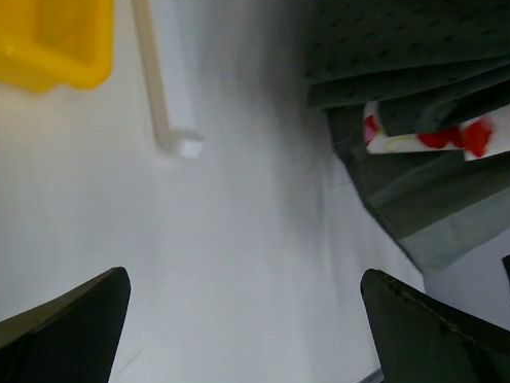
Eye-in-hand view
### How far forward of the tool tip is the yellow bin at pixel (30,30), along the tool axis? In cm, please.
18.9

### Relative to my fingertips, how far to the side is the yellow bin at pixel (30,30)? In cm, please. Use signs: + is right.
-15.0

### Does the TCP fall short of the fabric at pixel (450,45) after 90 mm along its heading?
Yes

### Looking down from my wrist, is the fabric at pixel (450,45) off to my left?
No

